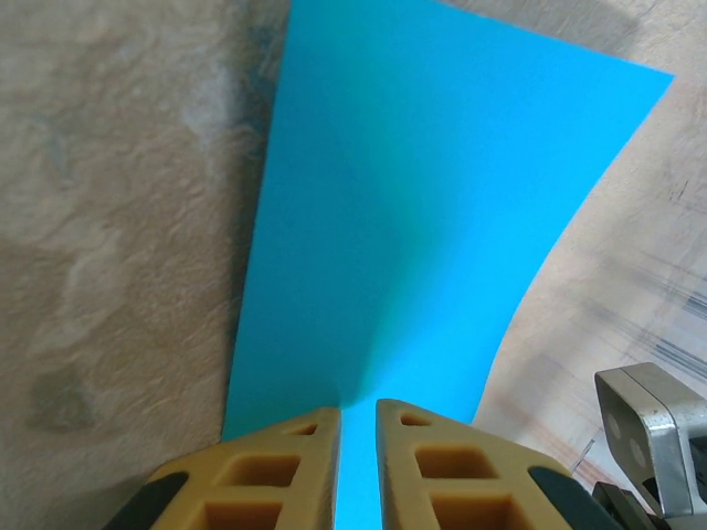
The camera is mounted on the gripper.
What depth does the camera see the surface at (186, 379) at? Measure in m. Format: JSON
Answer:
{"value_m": 0.061}
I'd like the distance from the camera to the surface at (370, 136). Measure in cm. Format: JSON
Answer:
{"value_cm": 6.0}
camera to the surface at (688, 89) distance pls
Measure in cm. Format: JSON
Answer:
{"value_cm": 13.9}
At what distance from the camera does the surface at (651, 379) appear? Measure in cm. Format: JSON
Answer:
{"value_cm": 16.4}
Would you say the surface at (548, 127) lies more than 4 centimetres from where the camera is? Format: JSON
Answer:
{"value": true}
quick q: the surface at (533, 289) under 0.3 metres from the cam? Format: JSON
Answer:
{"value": true}
